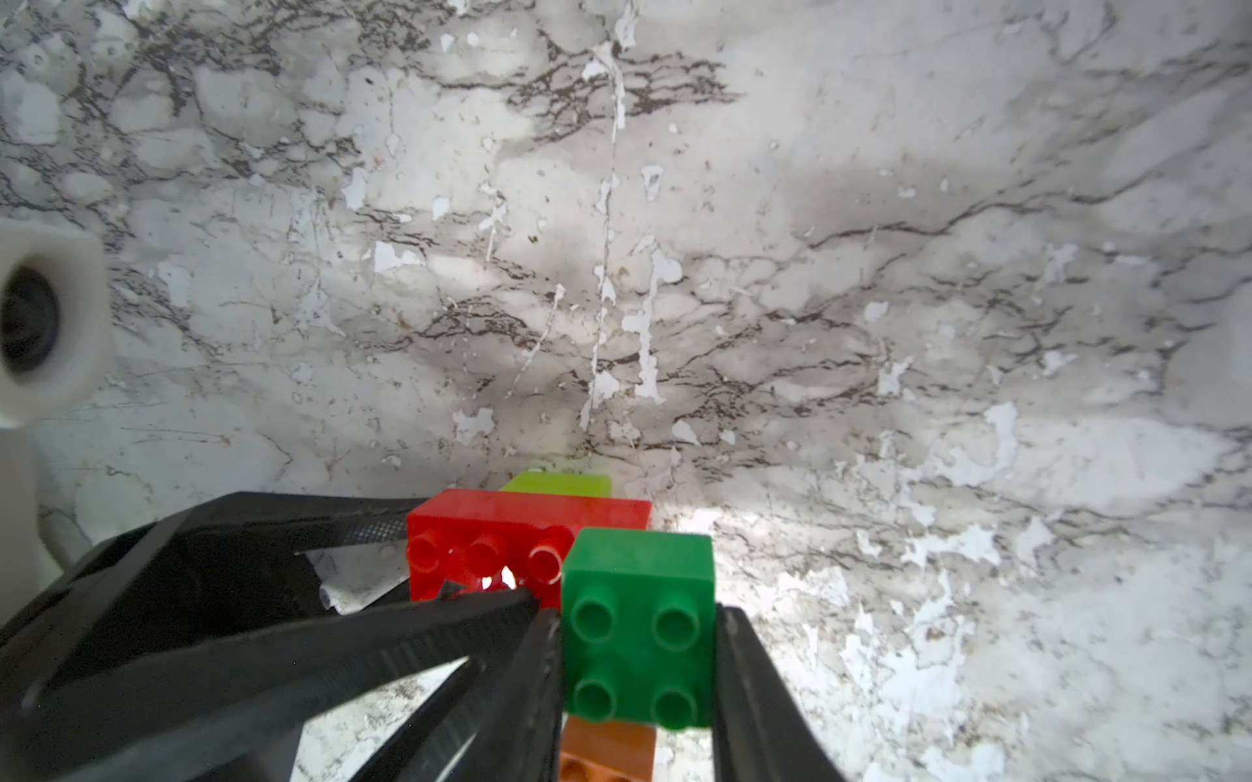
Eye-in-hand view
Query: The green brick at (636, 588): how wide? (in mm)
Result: 30 millimeters
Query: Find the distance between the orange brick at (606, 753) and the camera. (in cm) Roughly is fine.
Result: 14 centimeters
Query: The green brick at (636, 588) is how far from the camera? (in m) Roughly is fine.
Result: 0.08 meters
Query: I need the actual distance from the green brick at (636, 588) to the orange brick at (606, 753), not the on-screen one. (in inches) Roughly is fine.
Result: 4 inches
